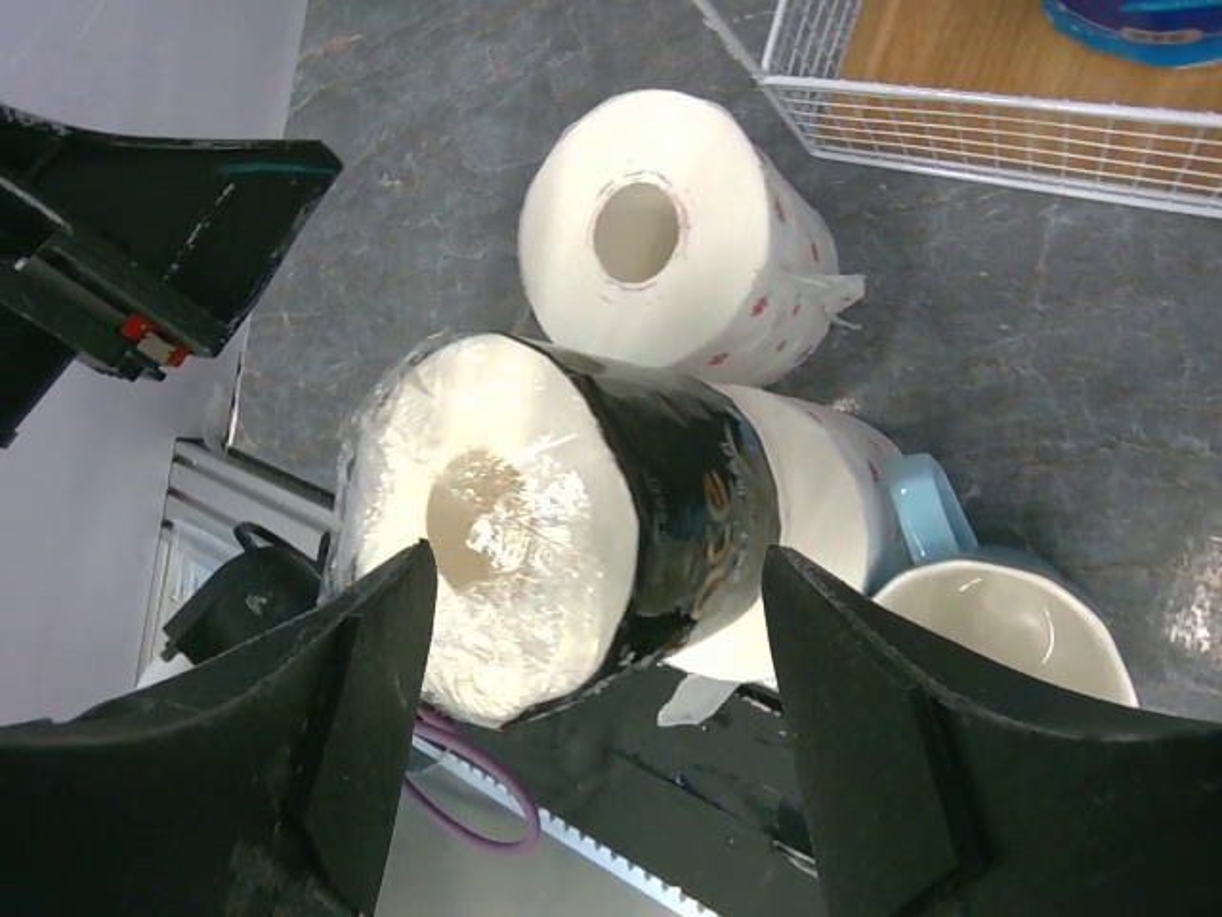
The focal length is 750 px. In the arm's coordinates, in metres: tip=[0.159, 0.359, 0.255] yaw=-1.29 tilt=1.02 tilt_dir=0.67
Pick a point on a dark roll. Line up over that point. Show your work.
Dark roll: pixel (673, 512)
Where the gripper would land: (675, 552)
Offset right in the image ≈ -0.004 m
Offset up in the image ≈ 0.009 m
Image right, in the arm's axes = (cos(yaw), sin(yaw)) = (cos(-1.29), sin(-1.29)) = (0.277, -0.961)
Image up, in the arm's axes = (-sin(yaw), cos(yaw)) = (0.961, 0.277)
Move = offset right * image right + offset up * image up = -0.004 * (0.277, -0.961) + 0.009 * (0.961, 0.277) = (0.008, 0.006) m
New position = tip + move = (0.159, 0.359) + (0.008, 0.006) = (0.167, 0.365) m
Length of the move = sqrt(0.008^2 + 0.006^2) = 0.010 m
Lined up before moving (within 0.02 m)? 0.010 < 0.02, so yes
